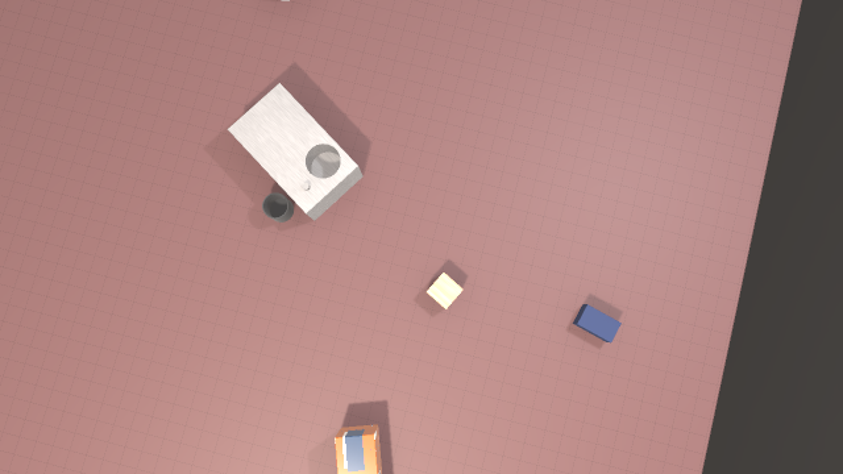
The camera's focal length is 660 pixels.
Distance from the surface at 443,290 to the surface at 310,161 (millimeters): 233
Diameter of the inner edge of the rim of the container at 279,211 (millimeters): 30
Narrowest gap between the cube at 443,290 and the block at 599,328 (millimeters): 148
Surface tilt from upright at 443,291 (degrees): 90
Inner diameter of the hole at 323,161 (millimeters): 43
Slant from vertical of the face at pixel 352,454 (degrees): 90
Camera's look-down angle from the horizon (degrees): 84
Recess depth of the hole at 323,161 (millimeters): 43
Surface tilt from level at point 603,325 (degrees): 0
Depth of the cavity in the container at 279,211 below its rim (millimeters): 35
